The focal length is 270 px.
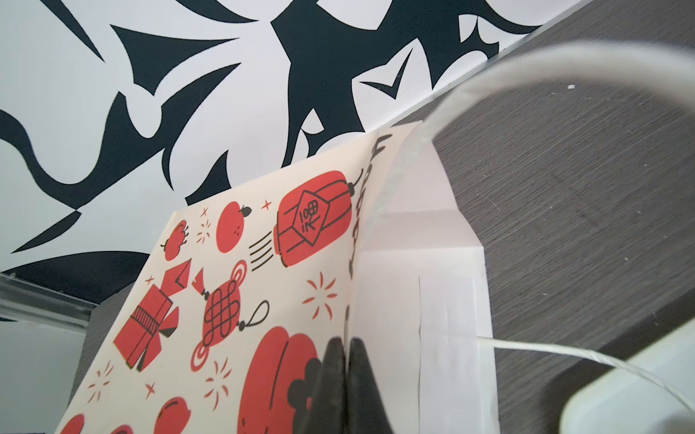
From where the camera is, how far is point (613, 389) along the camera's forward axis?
186 millimetres

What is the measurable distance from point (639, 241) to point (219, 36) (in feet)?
1.413

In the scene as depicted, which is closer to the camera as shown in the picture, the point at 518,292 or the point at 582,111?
the point at 518,292

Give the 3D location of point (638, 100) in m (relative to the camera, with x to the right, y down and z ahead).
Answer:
(0.305, -0.114, 0.282)

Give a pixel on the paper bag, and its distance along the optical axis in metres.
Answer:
(239, 289), 0.166 metres

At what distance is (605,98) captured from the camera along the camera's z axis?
0.297m

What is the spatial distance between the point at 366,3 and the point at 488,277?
316 millimetres

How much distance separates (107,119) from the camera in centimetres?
29.6

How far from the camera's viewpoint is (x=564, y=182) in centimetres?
26.8

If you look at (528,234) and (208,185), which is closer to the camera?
(528,234)

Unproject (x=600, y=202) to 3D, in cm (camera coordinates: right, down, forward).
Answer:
(22.8, -1.3, 24.8)

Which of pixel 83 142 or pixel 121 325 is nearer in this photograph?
pixel 121 325

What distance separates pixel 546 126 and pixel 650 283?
172mm

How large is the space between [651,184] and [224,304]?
357 millimetres

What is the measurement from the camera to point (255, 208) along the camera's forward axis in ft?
0.650

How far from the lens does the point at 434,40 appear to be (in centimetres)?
37.3

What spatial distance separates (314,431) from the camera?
62 mm

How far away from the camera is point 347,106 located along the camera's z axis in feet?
1.284
